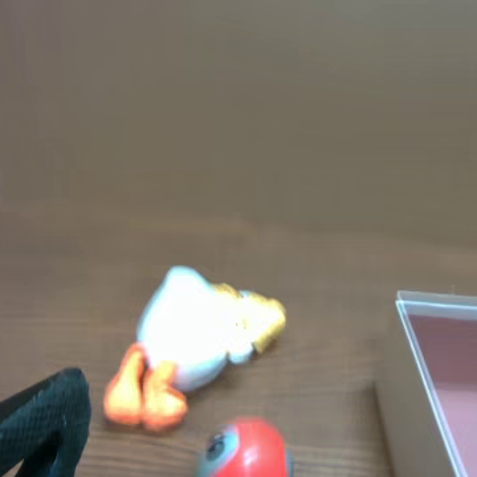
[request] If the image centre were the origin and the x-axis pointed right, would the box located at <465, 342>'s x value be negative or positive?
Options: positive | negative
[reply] positive
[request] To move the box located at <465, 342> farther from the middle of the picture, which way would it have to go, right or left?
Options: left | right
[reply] right
